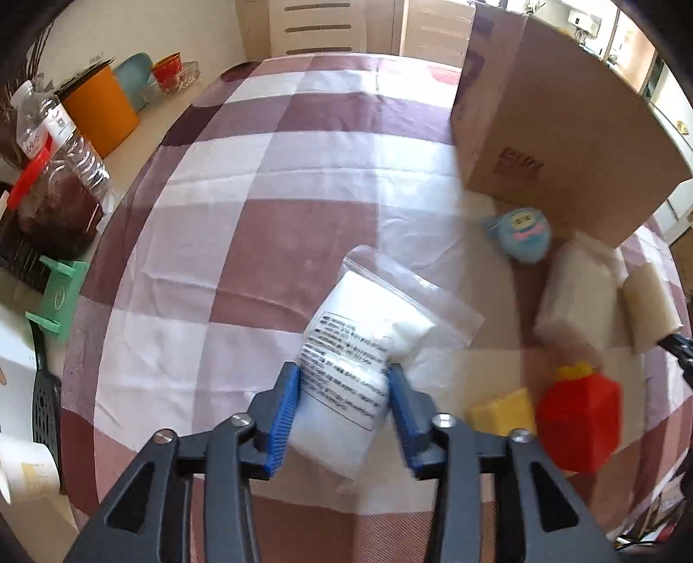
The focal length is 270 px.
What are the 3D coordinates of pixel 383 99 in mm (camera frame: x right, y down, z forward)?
(50, -238, 262)

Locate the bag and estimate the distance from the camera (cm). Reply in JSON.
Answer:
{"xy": [346, 368], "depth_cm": 11.1}

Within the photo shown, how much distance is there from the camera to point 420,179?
20.4 centimetres

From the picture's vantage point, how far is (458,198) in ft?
0.65

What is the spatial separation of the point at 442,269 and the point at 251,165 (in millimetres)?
180

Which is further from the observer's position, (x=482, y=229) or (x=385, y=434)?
(x=482, y=229)

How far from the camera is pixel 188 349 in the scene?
14.4cm

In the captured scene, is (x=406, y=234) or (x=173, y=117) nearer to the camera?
(x=406, y=234)

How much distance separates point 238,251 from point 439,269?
0.14 m

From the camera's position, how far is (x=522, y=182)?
173 millimetres

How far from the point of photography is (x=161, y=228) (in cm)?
17.9

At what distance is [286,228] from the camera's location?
0.18 m

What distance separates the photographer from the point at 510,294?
0.17 meters

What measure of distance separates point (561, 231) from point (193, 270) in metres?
0.33

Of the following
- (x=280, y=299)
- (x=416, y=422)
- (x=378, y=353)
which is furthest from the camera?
(x=280, y=299)

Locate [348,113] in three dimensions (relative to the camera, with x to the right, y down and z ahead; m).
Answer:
(0.005, -0.196, 0.243)

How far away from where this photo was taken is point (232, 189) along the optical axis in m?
0.19

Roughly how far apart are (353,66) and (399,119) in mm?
199

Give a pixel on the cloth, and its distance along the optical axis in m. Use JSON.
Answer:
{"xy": [208, 243], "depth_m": 0.173}
